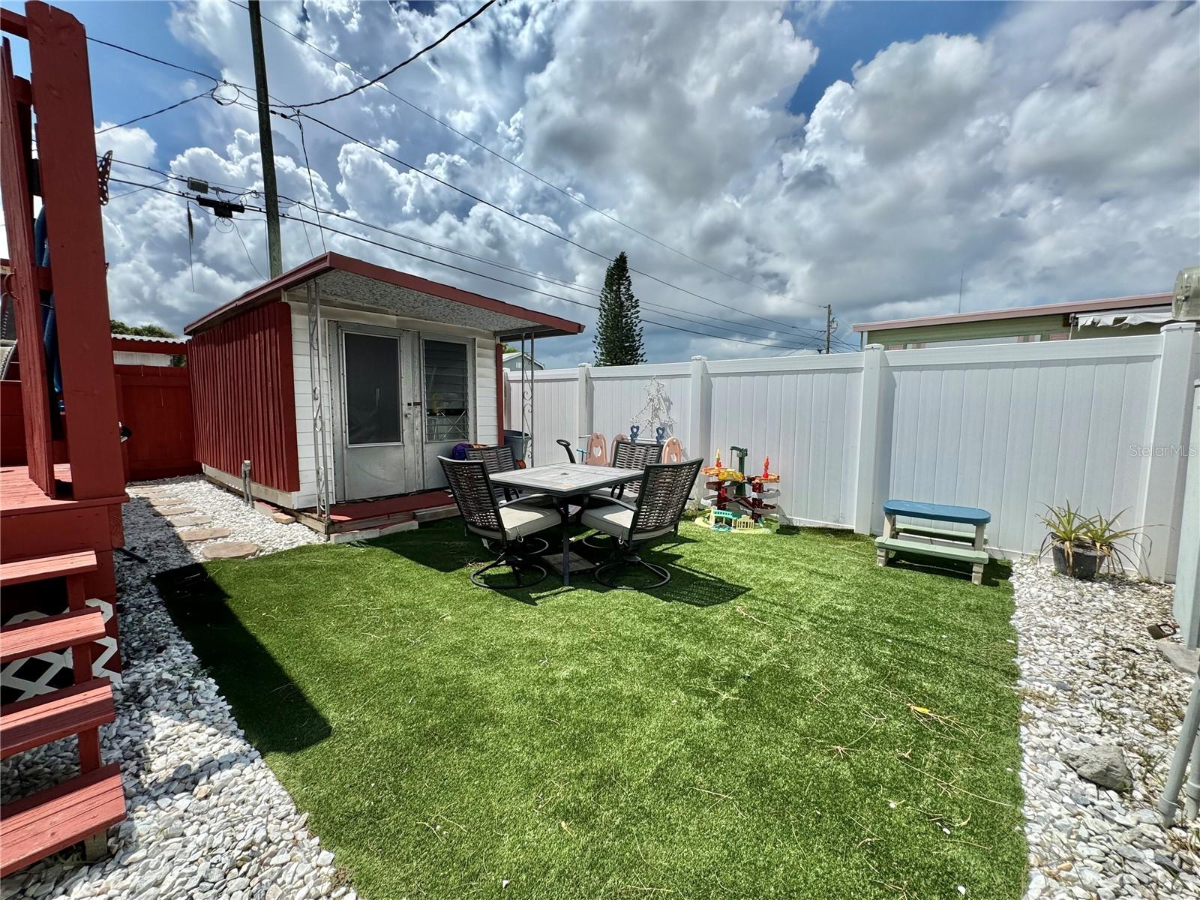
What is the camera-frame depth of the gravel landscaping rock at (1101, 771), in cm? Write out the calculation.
Edges: (1061, 757), (1124, 757)
Physical size across the line of sight ~ 23.9 cm
Size in pixels = 1124 - 1061 = 63 px
Focal length ~ 460 px
Distance from the camera = focal length * physical size / size in pixels = 460 * 23.9 / 63 = 174.5 cm
